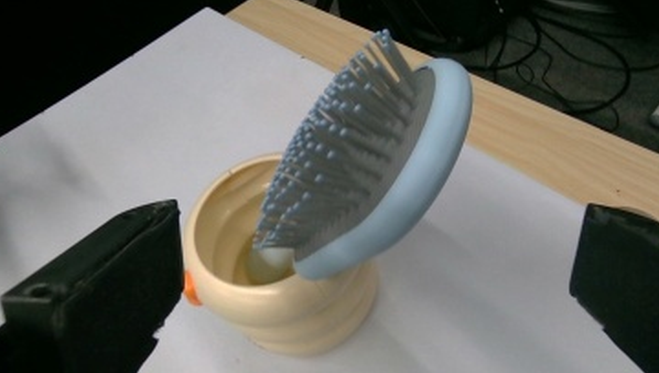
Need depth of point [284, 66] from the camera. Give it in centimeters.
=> Close to 44.2 cm.
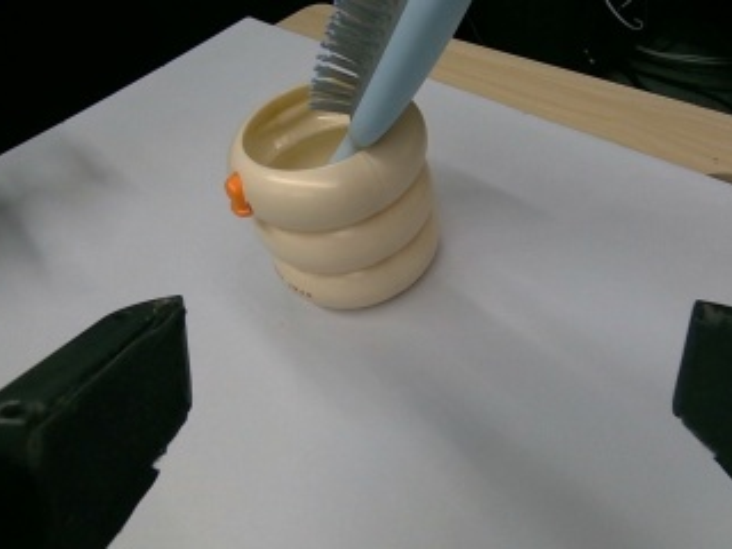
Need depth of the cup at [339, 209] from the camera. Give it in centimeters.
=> Close to 22.8 cm.
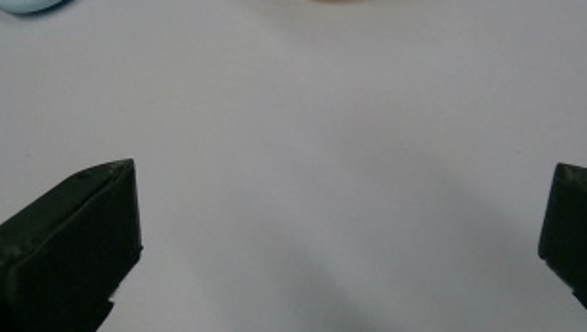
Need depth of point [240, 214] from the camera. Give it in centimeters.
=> Close to 19.8 cm.
